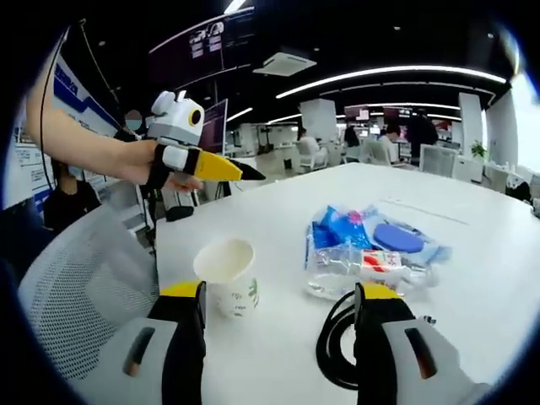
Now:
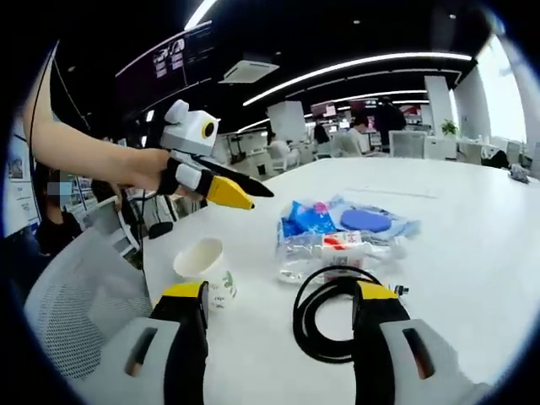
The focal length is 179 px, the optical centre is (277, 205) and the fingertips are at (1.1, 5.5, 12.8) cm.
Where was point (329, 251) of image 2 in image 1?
[368, 272]
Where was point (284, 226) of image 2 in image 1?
[315, 231]
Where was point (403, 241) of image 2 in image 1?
[437, 268]
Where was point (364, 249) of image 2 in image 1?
[403, 273]
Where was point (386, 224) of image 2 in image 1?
[418, 246]
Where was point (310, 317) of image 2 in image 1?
[335, 339]
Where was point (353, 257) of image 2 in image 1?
[390, 281]
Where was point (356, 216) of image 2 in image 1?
[389, 232]
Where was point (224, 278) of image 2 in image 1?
[250, 286]
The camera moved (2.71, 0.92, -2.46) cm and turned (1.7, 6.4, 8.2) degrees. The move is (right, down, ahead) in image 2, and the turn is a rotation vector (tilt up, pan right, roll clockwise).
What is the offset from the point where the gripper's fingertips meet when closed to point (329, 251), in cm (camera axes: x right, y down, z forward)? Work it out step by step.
In image 1: (368, 272)
Lens distortion: too large to triangulate
Estimated depth ≈ 19.6 cm
Right of the camera ≈ 6.0 cm
Down from the camera ≈ 5.4 cm
From the fingertips = (right, down, depth) − fingertips = (6.0, 5.4, 19.6) − (1.1, 5.5, 12.8) = (4.9, -0.1, 6.8) cm
Between the fingers? no
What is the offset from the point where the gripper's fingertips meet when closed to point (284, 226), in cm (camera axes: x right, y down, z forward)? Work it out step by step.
In image 1: (315, 231)
Lens distortion: too large to triangulate
Estimated depth ≈ 37.1 cm
Right of the camera = (x − centre x) × depth ÷ focal length = (284 − 277) × 37.1 ÷ 179 = 1.5 cm
Down from the camera = (y − centre y) × depth ÷ focal length = (226 − 205) × 37.1 ÷ 179 = 4.4 cm
From the fingertips = (right, down, depth) − fingertips = (1.5, 4.4, 37.1) − (1.1, 5.5, 12.8) = (0.4, -1.1, 24.3) cm
Between the fingers? no
